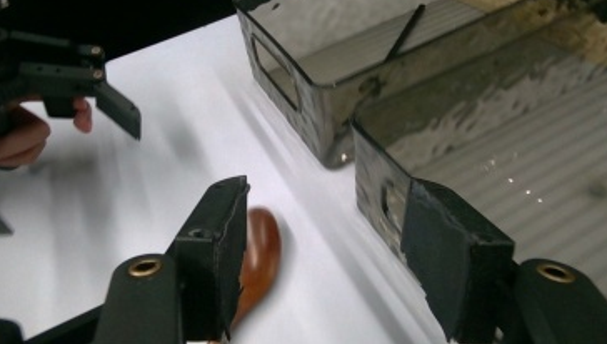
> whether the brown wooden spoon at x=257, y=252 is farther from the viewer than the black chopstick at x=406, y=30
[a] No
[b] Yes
a
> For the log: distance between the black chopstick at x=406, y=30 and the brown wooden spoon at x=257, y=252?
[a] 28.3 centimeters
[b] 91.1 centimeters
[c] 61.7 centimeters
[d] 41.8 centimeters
a
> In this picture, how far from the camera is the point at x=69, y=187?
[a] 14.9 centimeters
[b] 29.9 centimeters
b
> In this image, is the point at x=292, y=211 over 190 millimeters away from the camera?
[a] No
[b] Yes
b
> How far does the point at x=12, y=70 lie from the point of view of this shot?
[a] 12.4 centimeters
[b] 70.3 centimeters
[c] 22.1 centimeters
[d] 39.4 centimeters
c
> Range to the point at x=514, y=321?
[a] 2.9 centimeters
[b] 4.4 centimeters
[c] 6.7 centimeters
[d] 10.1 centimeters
c
